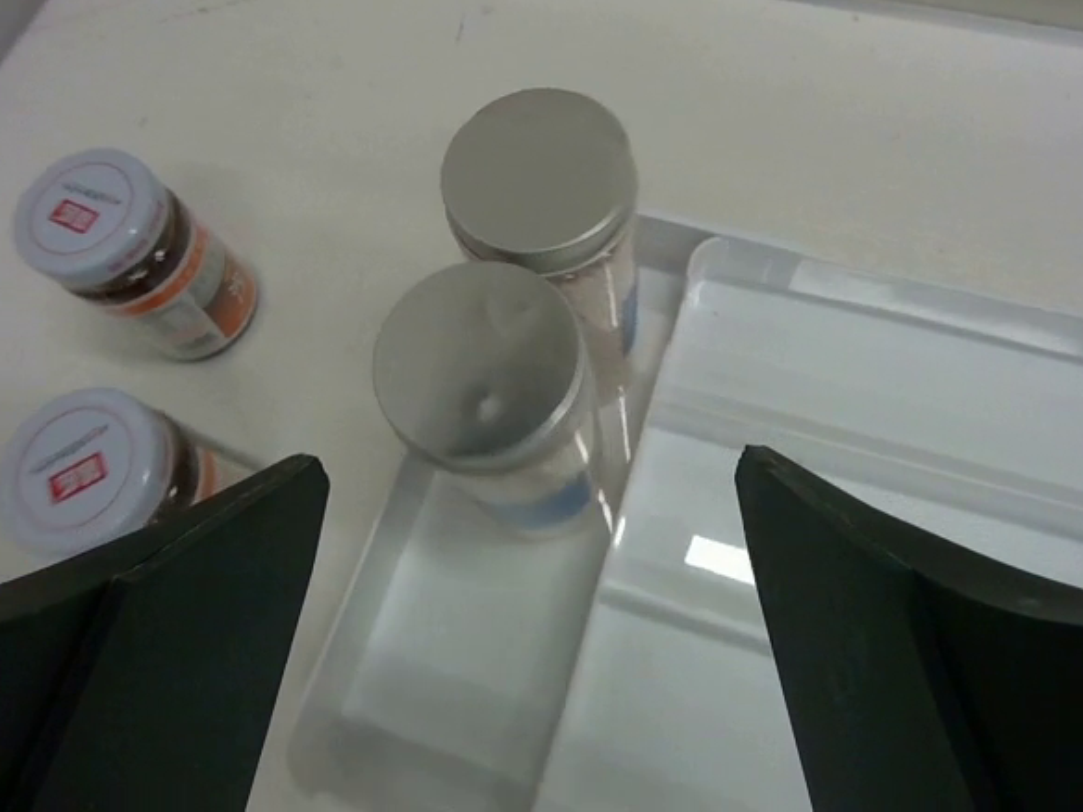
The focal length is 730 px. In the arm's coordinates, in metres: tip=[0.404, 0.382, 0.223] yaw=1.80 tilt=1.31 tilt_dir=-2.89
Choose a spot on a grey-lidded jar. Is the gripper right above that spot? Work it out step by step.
Grey-lidded jar: pixel (483, 375)
Going straight down, the gripper lands at: (593, 596)
Gap right in the picture ≈ -0.017 m
Gap up in the picture ≈ 0.036 m
Picture right, in the arm's axes = (cos(yaw), sin(yaw)) = (cos(1.80), sin(1.80)) = (-0.227, 0.974)
Picture up, in the arm's axes = (-sin(yaw), cos(yaw)) = (-0.974, -0.227)
Move = gap right * picture right + gap up * picture up = -0.017 * (-0.227, 0.974) + 0.036 * (-0.974, -0.227) = (-0.031, -0.025) m
Goal = tip + move = (0.404, 0.382) + (-0.031, -0.025) = (0.373, 0.357) m
Distance to move = sqrt((-0.031)^2 + (-0.025)^2) = 0.040 m
Lined up (within 0.02 m)? 0.040 >= 0.02, so no
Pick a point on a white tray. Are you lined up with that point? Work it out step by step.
White tray: pixel (981, 418)
Going straight down, the gripper lands at: (593, 596)
Gap right in the picture ≈ 0.176 m
Gap up in the picture ≈ 0.071 m
Picture right, in the arm's axes = (cos(yaw), sin(yaw)) = (cos(1.80), sin(1.80)) = (-0.227, 0.974)
Picture up, in the arm's axes = (-sin(yaw), cos(yaw)) = (-0.974, -0.227)
Move = gap right * picture right + gap up * picture up = 0.176 * (-0.227, 0.974) + 0.071 * (-0.974, -0.227) = (-0.109, 0.155) m
Goal = tip + move = (0.404, 0.382) + (-0.109, 0.155) = (0.295, 0.537) m
Distance to move = sqrt((-0.109)^2 + 0.155^2) = 0.189 m
Lined up (within 0.02 m)? 0.189 >= 0.02, so no
